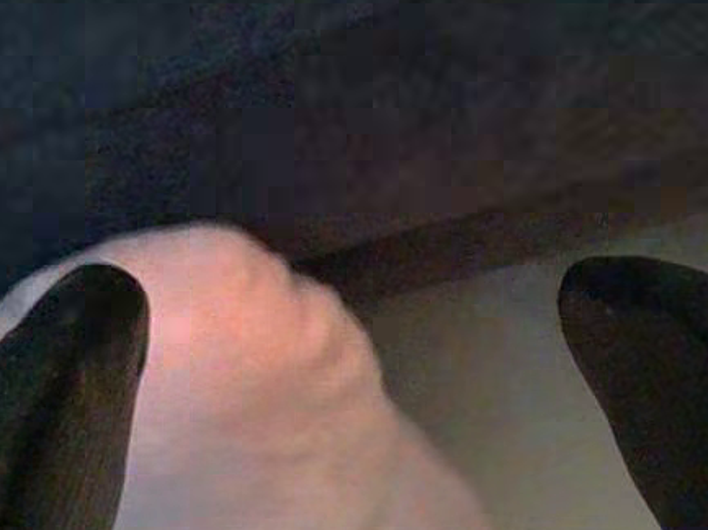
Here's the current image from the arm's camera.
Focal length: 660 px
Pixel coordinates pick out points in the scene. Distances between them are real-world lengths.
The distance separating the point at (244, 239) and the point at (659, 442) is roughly 0.127 meters.
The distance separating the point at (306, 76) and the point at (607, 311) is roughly 0.103 meters.
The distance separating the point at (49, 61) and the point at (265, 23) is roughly 0.050 meters.
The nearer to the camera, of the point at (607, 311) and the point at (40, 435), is the point at (40, 435).
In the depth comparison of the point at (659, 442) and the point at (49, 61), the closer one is the point at (659, 442).
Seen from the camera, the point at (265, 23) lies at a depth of 0.152 meters.
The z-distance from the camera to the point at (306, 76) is 0.167 meters.
